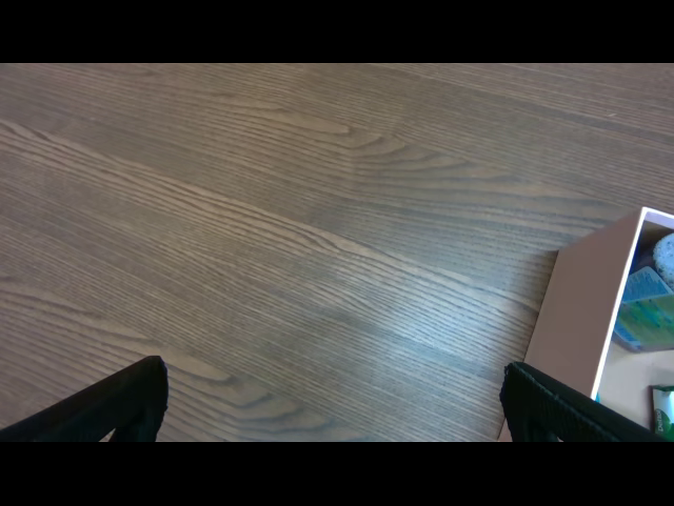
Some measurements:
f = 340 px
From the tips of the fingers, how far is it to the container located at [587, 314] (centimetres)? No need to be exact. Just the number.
22

